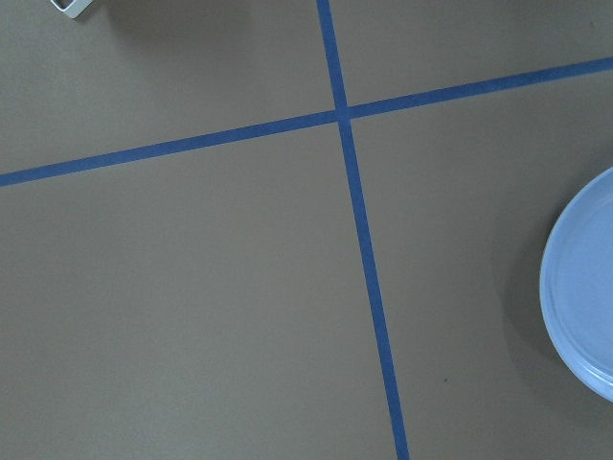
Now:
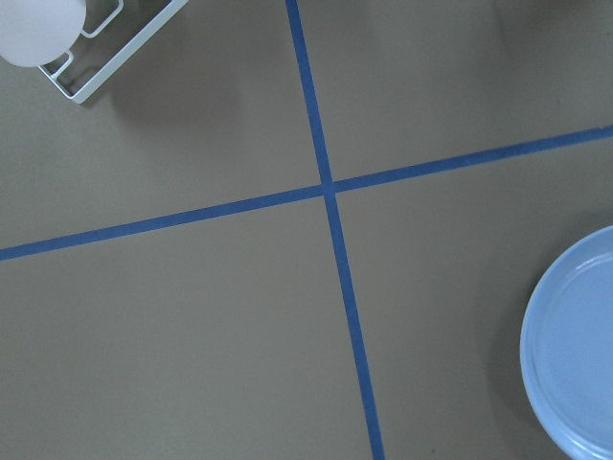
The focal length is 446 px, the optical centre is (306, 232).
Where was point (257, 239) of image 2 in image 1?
[267, 167]
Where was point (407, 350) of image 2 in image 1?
[422, 283]
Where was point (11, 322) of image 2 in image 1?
[8, 254]
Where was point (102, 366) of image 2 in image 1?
[106, 299]
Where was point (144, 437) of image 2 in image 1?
[151, 370]
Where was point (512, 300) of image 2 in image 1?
[532, 232]
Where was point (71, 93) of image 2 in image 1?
[63, 6]
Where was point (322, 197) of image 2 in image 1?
[336, 124]
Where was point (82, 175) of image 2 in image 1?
[79, 97]
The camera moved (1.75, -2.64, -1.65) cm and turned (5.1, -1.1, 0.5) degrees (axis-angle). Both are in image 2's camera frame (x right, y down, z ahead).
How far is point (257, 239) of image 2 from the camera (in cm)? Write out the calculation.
Same point in image 1: (267, 167)
Lens distortion: small
With the camera's turn undone = (267, 167) rotated by (-5.1, 1.1, -0.5) degrees = (276, 207)
Disparity in y = 207 − 239 = -32 px
Pixels from centre = 207 − 232 = -25 px
Depth = (focal length × move down − pixels from centre × move ahead) / disparity = (446 × (-2.64) − (-25) × (-1.65)) / (-32) = (-1177.44 − 41.25) / (-32) = -1218.69 / (-32) = 38.1 cm
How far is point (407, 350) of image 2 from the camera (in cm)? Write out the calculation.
Same point in image 1: (422, 283)
Lens distortion: small
With the camera's turn undone = (422, 283) rotated by (-5.1, 1.1, -0.5) degrees = (434, 323)
Disparity in x = 434 − 407 = 27 px
Pixels from centre = 434 − 306 = 128 px
Depth = (focal length × move right − pixels from centre × move ahead) / disparity = (446 × 1.75 − 128 × (-1.65)) / 27 = (780.5 − (-211.2)) / 27 = 991.7 / 27 = 36.7 cm
